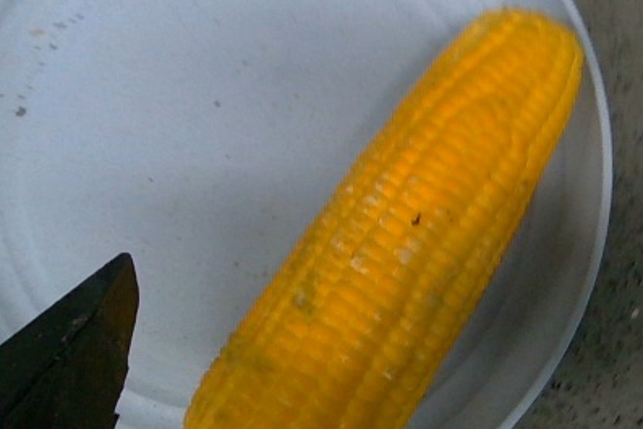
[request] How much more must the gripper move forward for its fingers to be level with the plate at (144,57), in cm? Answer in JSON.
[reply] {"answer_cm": 12.6}
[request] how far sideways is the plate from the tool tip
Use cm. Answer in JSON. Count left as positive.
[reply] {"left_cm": 7.4}
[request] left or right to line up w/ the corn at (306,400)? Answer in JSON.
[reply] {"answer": "left"}
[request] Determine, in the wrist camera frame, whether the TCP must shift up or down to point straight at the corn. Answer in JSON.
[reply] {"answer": "down"}
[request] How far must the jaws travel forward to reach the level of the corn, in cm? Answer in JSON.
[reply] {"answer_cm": 2.2}
